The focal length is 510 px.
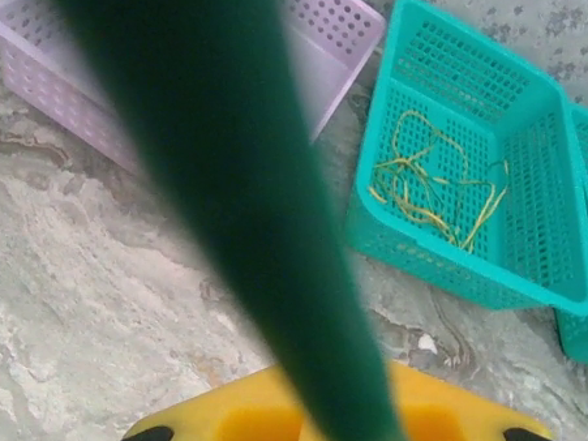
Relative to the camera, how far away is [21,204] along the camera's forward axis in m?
0.406

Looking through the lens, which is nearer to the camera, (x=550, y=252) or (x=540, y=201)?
(x=550, y=252)

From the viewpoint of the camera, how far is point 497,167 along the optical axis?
66.1 cm

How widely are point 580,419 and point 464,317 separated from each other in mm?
165

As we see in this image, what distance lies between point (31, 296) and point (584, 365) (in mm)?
562

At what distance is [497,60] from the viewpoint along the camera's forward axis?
627 mm

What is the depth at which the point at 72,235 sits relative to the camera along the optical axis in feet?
1.346

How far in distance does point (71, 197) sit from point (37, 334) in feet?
0.365

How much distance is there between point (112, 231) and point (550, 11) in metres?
0.578

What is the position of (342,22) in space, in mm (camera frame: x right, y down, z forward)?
(59, -242, 609)

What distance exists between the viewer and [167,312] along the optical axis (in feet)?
1.353

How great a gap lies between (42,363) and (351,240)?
0.274 metres

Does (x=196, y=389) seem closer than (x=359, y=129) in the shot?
Yes

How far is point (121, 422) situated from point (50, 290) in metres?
0.107

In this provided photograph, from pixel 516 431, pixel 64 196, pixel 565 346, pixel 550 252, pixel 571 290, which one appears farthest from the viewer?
pixel 565 346

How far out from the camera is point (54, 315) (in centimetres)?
38.0

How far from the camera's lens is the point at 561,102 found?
61.9 cm

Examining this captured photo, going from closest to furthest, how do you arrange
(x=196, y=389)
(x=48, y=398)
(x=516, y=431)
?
(x=516, y=431) < (x=48, y=398) < (x=196, y=389)

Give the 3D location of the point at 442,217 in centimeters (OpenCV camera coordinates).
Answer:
(17.1, -0.4, 57.9)

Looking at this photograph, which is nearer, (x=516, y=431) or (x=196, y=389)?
(x=516, y=431)

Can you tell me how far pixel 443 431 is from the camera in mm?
71

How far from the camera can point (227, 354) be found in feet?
1.366

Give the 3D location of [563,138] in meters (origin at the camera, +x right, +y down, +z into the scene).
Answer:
(0.325, -0.098, 0.588)
